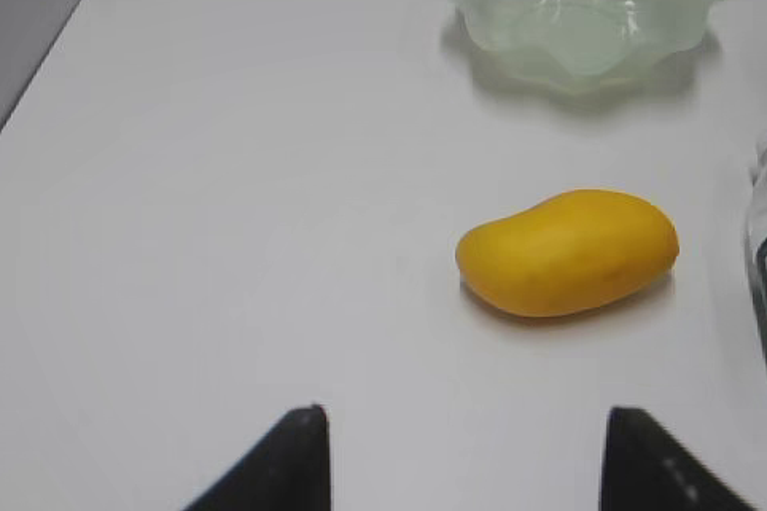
Input: Pulling the smooth oval yellow-orange mango to centre it in the picture: is the trailing edge its left or right side?
Output: right
Input: If the camera rolled a half turn around its lens axis, which side of the image would the smooth oval yellow-orange mango be on, left or right?
Output: left
